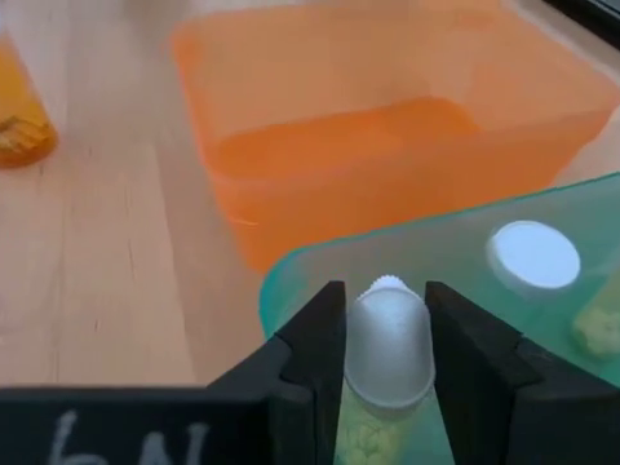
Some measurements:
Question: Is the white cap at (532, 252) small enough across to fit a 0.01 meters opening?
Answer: No

